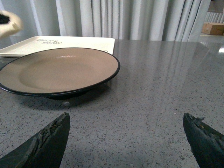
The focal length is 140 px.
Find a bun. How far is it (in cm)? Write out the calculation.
Location: (8, 22)
Endpoints: (11, 12), (11, 35)
Size in pixels = 35 - 12 = 23 px
Real size ≈ 4.9 cm
Distance = focal length · real size / size in pixels = 140 · 4.9 / 23 = 29.8 cm
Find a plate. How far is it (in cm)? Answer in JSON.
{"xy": [59, 68], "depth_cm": 32.5}
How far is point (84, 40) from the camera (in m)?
0.662
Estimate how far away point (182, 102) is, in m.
0.258
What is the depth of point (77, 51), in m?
0.366
